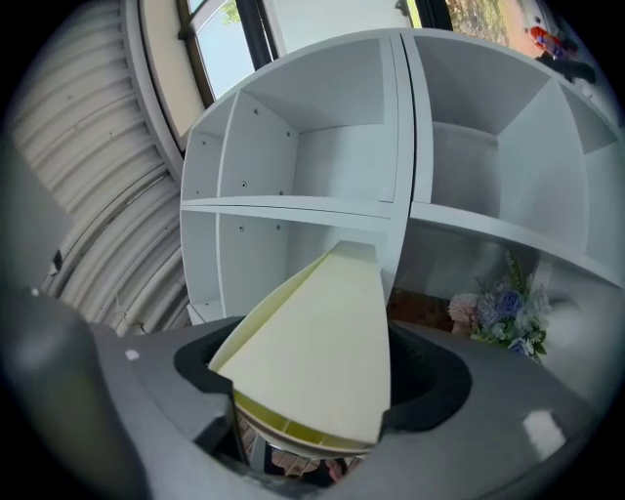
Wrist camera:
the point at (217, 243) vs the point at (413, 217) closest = point at (413, 217)
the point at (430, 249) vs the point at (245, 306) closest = point at (245, 306)
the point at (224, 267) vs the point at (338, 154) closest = point at (224, 267)
